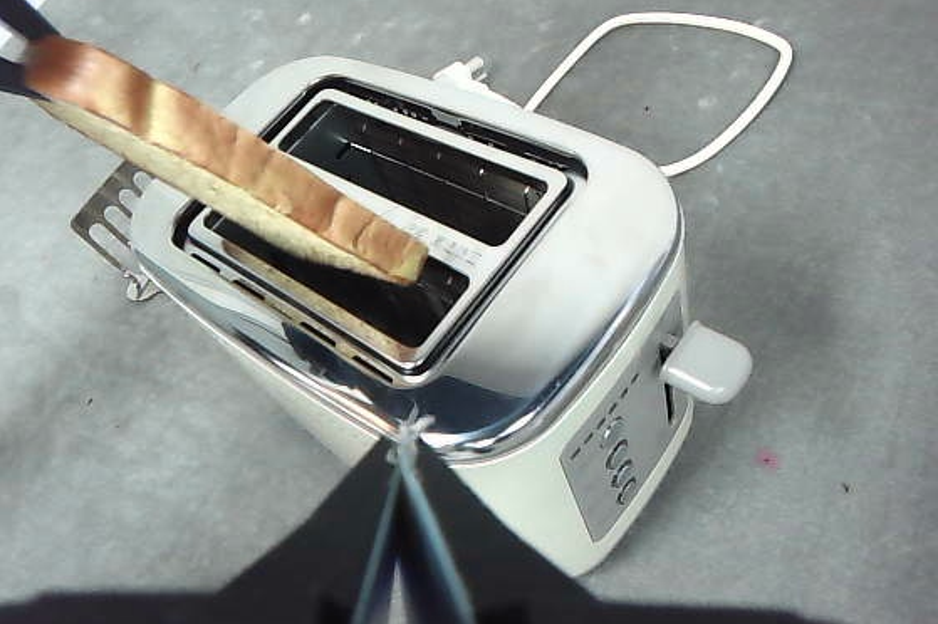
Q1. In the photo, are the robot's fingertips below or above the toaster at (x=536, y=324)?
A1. below

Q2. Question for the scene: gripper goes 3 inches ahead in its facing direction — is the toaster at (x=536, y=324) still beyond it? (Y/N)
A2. Y

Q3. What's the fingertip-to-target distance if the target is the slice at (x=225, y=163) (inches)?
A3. 5 inches

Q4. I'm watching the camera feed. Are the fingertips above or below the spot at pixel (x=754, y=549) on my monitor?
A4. above

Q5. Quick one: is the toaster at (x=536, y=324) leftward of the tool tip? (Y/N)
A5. N

